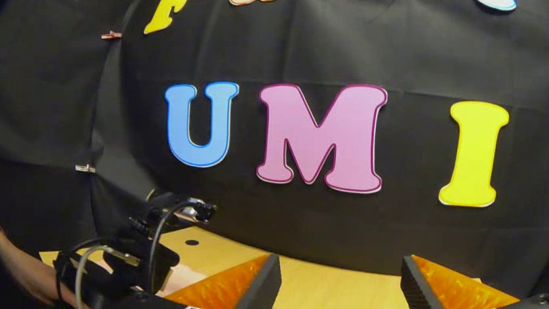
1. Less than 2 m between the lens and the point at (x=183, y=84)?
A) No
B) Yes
B
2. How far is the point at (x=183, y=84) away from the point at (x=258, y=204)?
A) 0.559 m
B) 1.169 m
A
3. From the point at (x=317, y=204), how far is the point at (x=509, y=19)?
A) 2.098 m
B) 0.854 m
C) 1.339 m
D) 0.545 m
B
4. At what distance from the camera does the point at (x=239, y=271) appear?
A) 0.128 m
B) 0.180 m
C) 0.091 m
A
